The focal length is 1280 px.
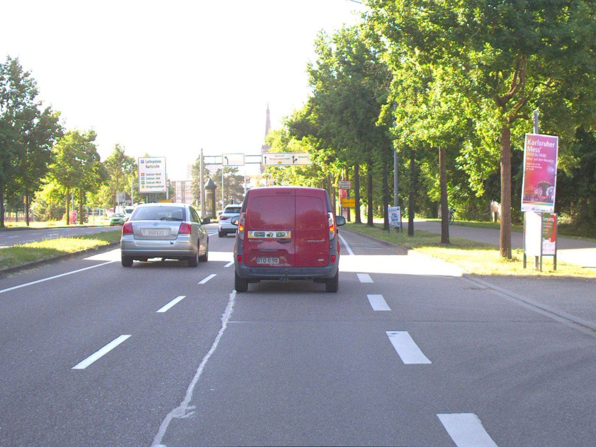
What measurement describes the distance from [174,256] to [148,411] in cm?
1883

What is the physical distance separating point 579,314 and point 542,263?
1136 cm

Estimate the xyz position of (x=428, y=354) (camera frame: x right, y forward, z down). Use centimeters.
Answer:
(132, 1294, 132)

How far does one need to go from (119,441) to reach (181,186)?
64603 millimetres

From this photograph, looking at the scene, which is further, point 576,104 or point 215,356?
point 576,104

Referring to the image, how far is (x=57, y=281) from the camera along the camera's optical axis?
928 inches

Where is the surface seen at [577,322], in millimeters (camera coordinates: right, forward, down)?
(3605, 16459, 1273)

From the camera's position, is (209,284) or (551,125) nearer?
(209,284)

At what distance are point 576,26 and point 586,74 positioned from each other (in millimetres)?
2445

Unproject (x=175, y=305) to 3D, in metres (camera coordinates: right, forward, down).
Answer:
(-1.79, 18.72, 1.19)

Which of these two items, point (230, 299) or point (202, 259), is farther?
point (202, 259)

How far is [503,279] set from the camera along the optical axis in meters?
24.4

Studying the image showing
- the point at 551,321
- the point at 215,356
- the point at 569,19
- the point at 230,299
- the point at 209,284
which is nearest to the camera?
the point at 215,356

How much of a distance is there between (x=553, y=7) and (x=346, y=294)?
9.55 metres

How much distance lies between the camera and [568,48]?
26217 mm

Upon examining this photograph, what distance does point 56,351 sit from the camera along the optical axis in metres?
12.9

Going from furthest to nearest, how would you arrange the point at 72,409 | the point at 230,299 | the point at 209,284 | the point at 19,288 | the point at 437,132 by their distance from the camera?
the point at 437,132 > the point at 209,284 > the point at 19,288 > the point at 230,299 > the point at 72,409

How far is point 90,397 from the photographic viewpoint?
391 inches

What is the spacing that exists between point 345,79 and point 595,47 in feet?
138

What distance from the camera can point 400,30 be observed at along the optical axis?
92.0 ft

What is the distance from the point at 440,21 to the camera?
28300 mm

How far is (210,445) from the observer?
8.15 meters

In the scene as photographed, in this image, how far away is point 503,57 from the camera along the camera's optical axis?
25707mm
